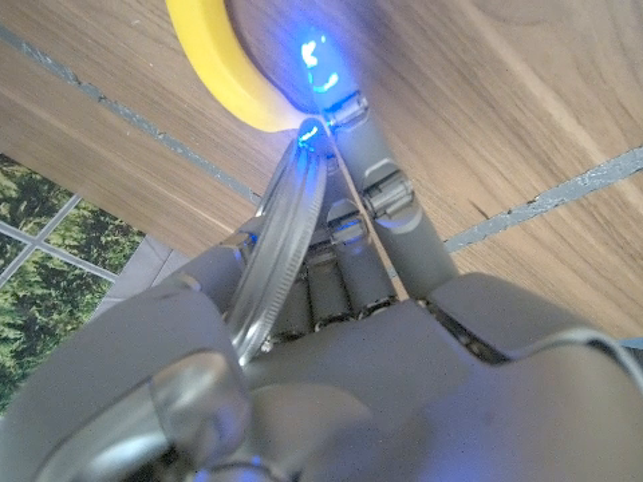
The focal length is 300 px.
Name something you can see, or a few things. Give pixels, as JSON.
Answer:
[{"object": "thin silvery ring", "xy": [280, 240]}]

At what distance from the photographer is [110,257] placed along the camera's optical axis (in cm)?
48.1

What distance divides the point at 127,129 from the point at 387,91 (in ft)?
0.915

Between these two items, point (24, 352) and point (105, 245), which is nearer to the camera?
point (24, 352)

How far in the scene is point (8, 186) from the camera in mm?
453

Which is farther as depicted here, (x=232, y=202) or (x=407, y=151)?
(x=232, y=202)

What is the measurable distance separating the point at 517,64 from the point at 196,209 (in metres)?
0.367

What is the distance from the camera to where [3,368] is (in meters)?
0.380

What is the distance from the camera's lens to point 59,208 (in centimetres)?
47.3

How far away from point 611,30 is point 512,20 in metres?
0.046

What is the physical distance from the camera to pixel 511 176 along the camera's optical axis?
22.6 centimetres

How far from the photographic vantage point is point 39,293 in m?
0.424

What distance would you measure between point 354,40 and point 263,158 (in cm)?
13.5

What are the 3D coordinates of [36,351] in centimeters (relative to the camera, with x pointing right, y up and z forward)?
(-38.1, -13.6, 40.0)

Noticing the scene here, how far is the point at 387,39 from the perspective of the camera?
0.604 feet

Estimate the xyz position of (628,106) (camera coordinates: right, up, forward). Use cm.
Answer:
(17.4, 7.0, 17.1)

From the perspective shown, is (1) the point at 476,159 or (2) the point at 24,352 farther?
(2) the point at 24,352

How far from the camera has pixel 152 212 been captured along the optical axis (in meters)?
0.450
